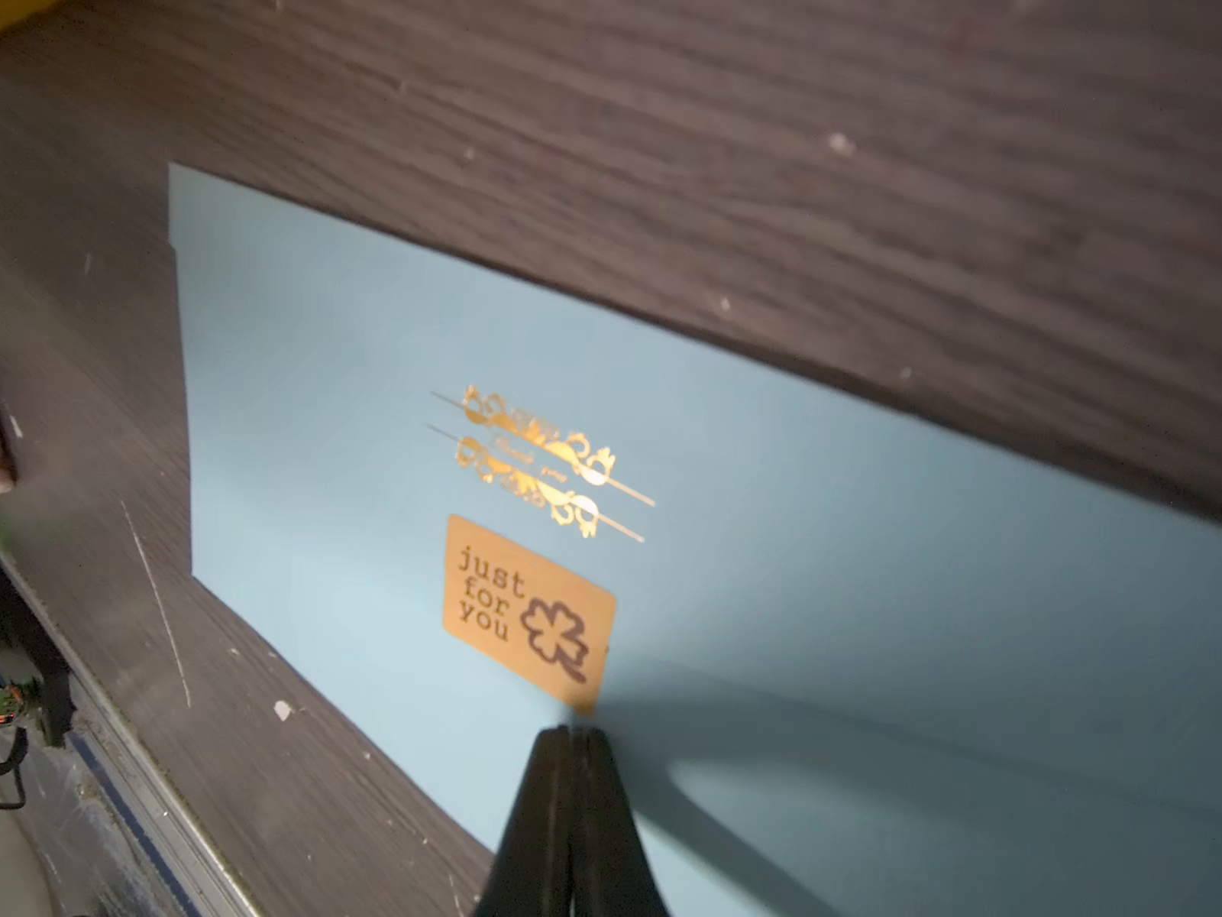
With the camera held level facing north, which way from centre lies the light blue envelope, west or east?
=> east
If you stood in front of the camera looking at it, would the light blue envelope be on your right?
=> no
